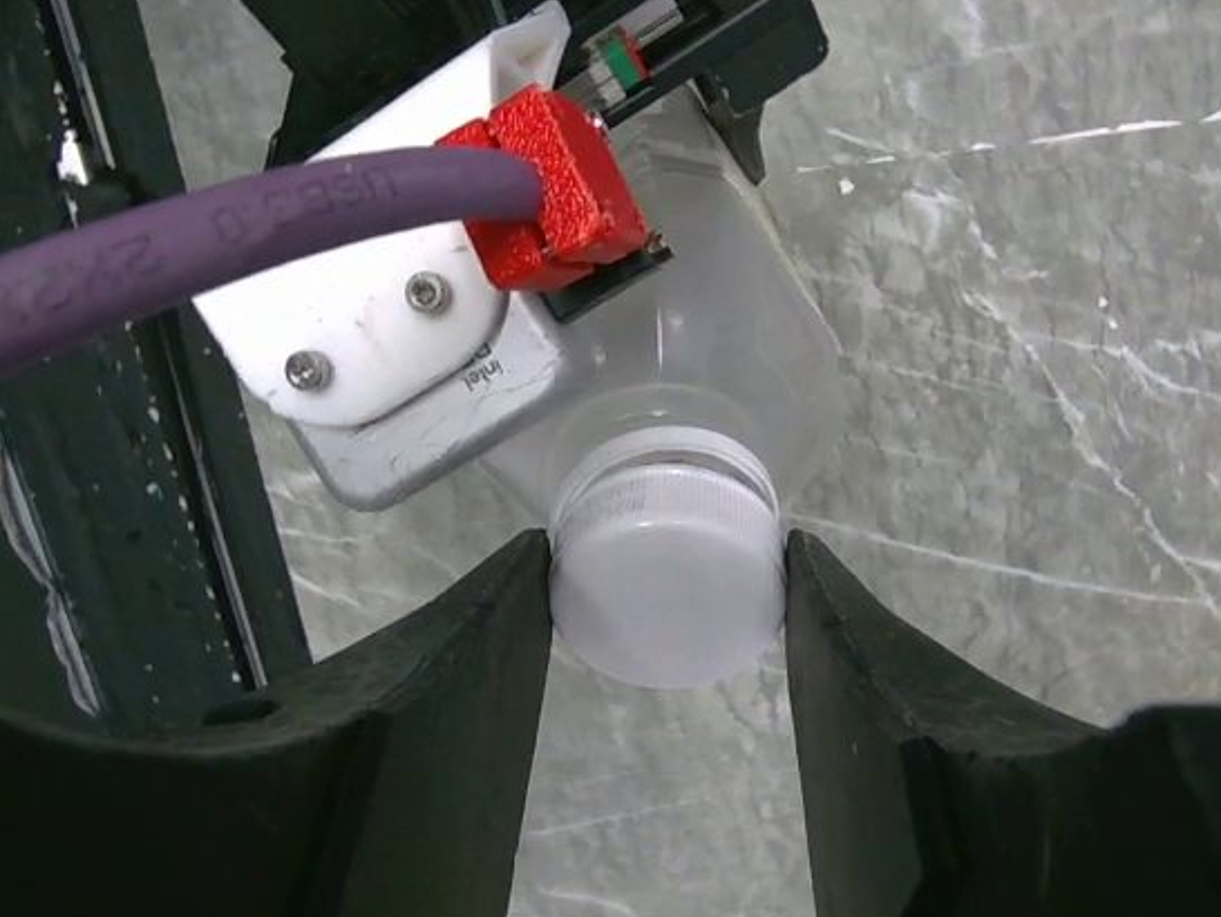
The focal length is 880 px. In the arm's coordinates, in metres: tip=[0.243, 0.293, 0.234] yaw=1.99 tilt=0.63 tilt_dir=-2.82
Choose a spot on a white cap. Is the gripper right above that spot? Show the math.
White cap: pixel (665, 560)
Where the gripper would land: (665, 553)
Offset right in the image ≈ 0.000 m
Offset up in the image ≈ 0.002 m
Image right, in the arm's axes = (cos(yaw), sin(yaw)) = (cos(1.99), sin(1.99)) = (-0.407, 0.913)
Image up, in the arm's axes = (-sin(yaw), cos(yaw)) = (-0.913, -0.407)
Move = offset right · image right + offset up · image up = 0.000 · (-0.407, 0.913) + 0.002 · (-0.913, -0.407) = (-0.002, -0.001) m
Target = tip + move = (0.243, 0.293) + (-0.002, -0.001) = (0.241, 0.292) m
Length of the move = √((-0.002)² + (-0.001)²) = 0.002 m
Lined up (within 0.02 m)? 0.002 < 0.02, so yes
